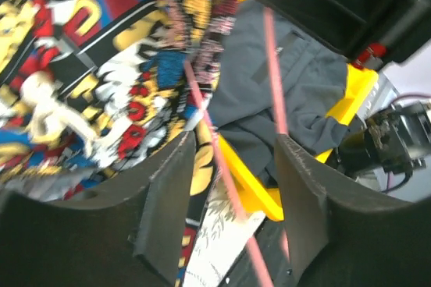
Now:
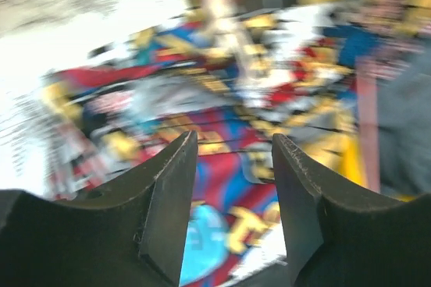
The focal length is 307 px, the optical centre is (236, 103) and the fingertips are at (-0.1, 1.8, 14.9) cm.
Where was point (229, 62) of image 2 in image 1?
[69, 138]
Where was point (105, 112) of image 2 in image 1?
out of view
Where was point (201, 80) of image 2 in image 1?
[47, 168]
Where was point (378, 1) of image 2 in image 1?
[169, 23]
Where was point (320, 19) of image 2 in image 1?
[132, 59]
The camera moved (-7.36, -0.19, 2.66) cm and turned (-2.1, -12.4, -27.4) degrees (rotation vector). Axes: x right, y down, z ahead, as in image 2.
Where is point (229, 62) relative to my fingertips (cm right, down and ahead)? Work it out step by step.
In image 1: (69, 138)
Lens distortion: small
Without the rotation = (69, 138) rotated by (2.1, 12.4, 27.4) degrees = (150, 65)
Shift in x = 150 - 229 = -79 px
Pixels from centre = 150 - 236 = -86 px
Depth = (focal length * move right - pixels from centre * move ahead) / shift = (307 * (-7.36) - (-86) * 2.66) / (-79) = (-2259.52 - (-228.76)) / (-79) = -2030.76 / (-79) = 25.7 cm
Right of the camera = (x - centre x) * depth / focal length = (229 - 236) * 25.7 / 307 = -0.6 cm
Down from the camera = (y - centre y) * depth / focal length = (62 - 103) * 25.7 / 307 = -3.4 cm
Offset = (right, down, depth) - fingertips = (-0.6, -3.4, 25.7) - (-0.1, 1.8, 14.9) = (-0.5, -5.2, 10.8) cm
If I closed now, would that point be between the fingertips? no
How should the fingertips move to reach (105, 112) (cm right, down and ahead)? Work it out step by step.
In image 1: out of view, so can't triangulate
Estimated depth ~ 22.1 cm
Right of the camera = (x - centre x) * depth / focal length = (105 - 236) * 22.1 / 307 = -9.4 cm
Down from the camera = (y - centre y) * depth / focal length = (112 - 103) * 22.1 / 307 = 0.6 cm
Offset = (right, down, depth) - fingertips = (-9.4, 0.6, 22.1) - (-0.1, 1.8, 14.9) = (-9.3, -1.2, 7.2) cm
If I closed now, would that point be between the fingertips? no
